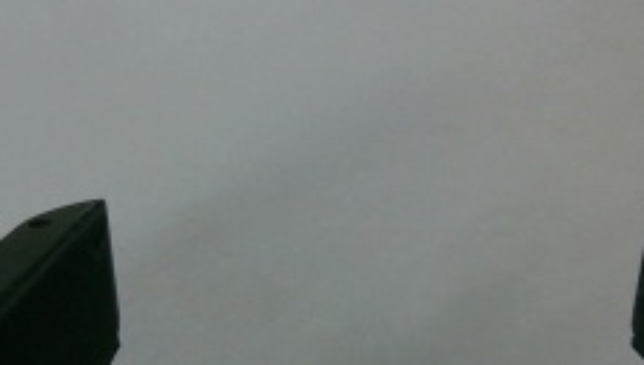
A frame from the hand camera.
Q1. Identify the one closer to the camera: point x=292, y=7 or point x=565, y=278.
A1. Point x=565, y=278

Q2. Which one is farther, camera-wise: point x=369, y=249 or point x=602, y=349?
A2. Point x=369, y=249

Q3. Distance to point x=141, y=138 exceeds distance to point x=628, y=149 by how much? Roughly is fine. Spell it out.
A3. Twenty-nine millimetres

Q4. what depth is point x=614, y=72 at
Roughly is fine. Spell it out.
A4. Two hundred six millimetres

